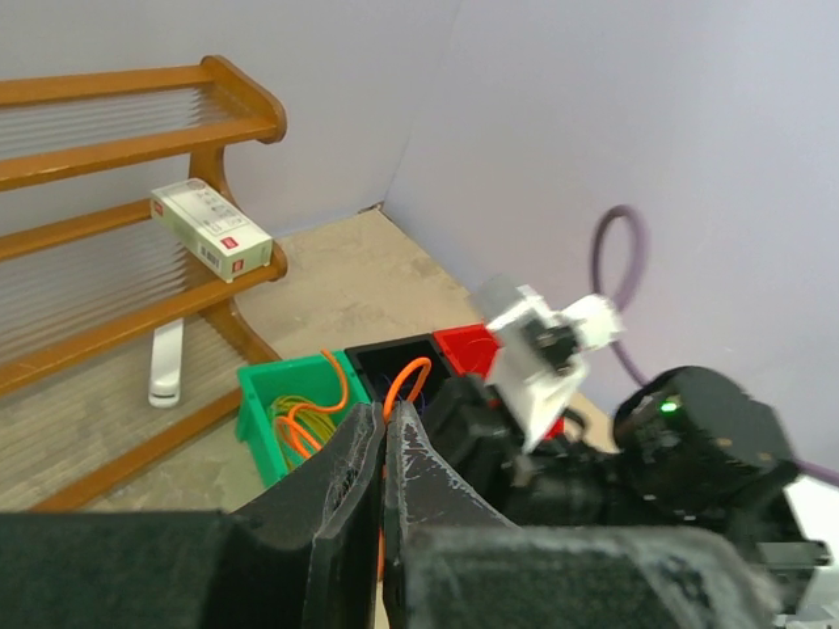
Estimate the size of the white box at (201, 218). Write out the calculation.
Physical size ≈ 11.7 cm
Opposite edges: (164, 187), (257, 267)
Size in the image = √((257 − 164)² + (267 − 187)²) = 123 px
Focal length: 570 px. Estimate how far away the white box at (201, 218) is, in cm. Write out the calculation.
Distance from the camera = focal length × physical size / size in the image = 570 × 11.7 / 123 = 54.2 cm
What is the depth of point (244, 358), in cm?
66.3
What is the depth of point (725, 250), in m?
0.679
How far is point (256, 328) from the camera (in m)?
0.705
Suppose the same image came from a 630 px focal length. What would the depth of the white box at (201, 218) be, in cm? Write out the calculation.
Distance from the camera = focal length × physical size / size in the image = 630 × 11.7 / 123 = 59.9 cm
